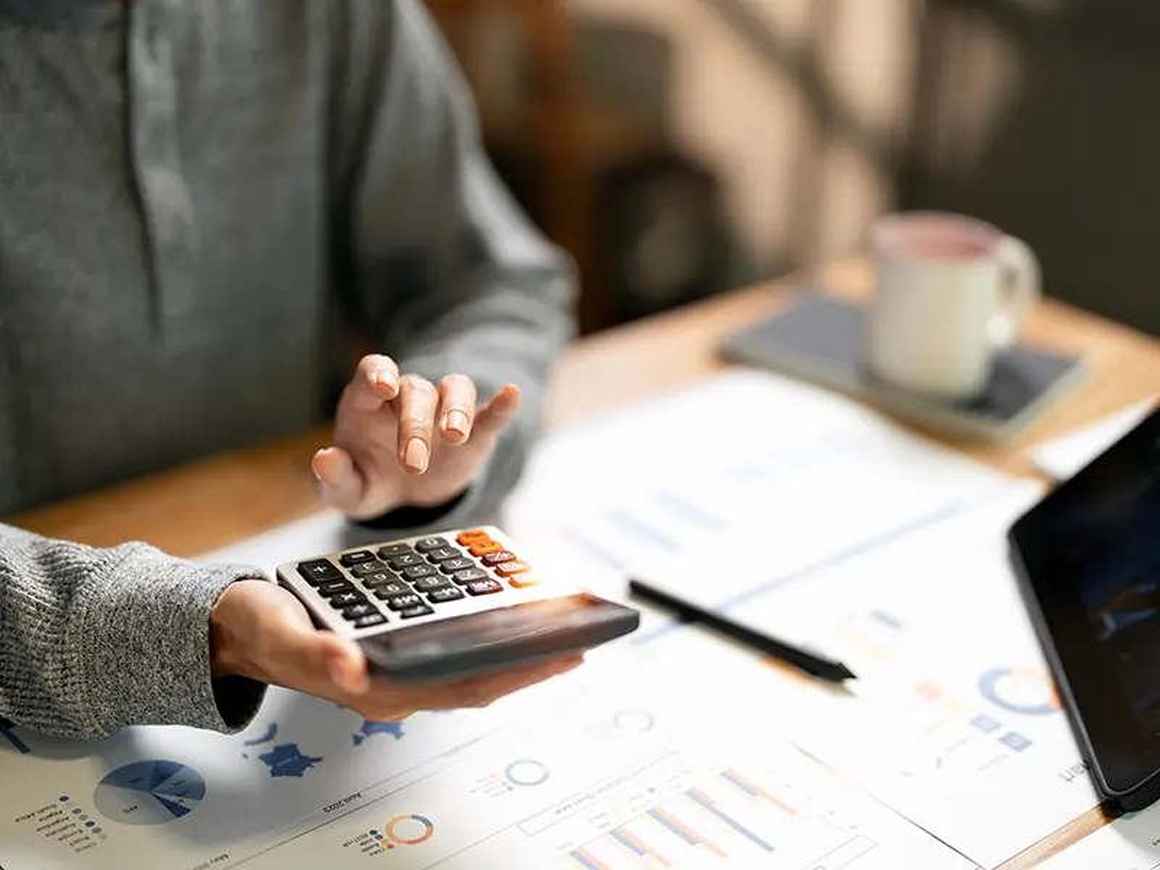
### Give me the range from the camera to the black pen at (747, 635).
36.3 inches

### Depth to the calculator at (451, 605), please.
32.3 inches

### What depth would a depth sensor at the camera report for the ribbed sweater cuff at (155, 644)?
32.7 inches

